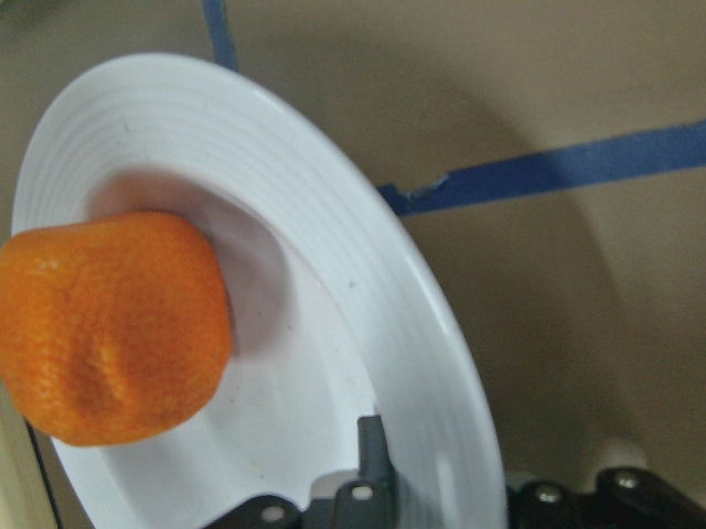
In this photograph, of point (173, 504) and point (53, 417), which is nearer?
point (53, 417)

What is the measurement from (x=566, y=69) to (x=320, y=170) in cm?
6.3

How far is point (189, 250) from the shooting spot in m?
0.168

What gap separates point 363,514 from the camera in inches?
4.12

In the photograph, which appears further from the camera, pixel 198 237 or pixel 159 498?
pixel 159 498

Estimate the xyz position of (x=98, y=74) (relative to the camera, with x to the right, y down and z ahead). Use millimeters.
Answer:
(-75, -56, 150)

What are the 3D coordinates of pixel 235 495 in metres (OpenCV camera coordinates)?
(-0.049, 0.095, 0.210)

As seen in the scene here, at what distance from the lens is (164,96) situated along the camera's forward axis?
0.461 feet

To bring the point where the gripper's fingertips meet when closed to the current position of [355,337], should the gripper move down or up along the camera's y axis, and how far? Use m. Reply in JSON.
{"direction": "up", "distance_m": 0.040}

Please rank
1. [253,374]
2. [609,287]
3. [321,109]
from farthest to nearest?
[253,374] > [321,109] > [609,287]

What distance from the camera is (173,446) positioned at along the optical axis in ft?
0.720

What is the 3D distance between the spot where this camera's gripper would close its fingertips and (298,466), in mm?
48

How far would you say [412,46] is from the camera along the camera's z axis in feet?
0.459

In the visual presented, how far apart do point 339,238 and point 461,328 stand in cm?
5.1

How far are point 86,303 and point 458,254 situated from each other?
0.346 ft

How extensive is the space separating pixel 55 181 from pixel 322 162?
117 millimetres

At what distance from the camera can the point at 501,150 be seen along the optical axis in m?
0.134

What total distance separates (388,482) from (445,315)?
0.046 m

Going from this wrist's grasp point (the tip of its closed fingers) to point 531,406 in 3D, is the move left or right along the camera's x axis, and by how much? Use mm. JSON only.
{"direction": "right", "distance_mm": 37}

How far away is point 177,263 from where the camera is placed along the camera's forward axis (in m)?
0.163

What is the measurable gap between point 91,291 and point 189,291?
29mm

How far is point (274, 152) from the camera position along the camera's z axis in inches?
4.93

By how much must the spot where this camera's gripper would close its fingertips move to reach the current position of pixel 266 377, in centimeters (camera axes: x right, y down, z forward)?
(-4.5, -1.6, 2.9)

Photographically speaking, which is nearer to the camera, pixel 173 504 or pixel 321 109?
pixel 321 109

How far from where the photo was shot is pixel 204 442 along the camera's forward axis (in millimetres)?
216

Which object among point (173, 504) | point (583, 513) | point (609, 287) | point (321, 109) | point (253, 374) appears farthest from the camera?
point (173, 504)

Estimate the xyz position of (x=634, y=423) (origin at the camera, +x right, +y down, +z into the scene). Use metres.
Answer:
(0.072, 0.041, 0.131)
